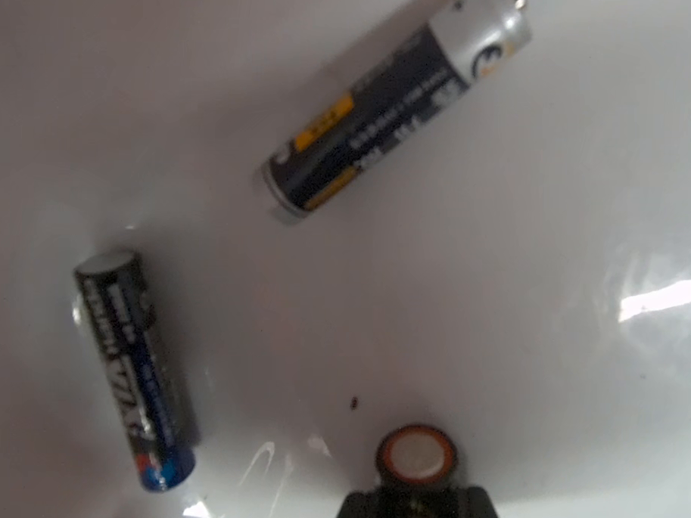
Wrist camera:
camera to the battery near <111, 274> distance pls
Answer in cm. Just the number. 8.0
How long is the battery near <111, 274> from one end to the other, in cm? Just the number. 4.2
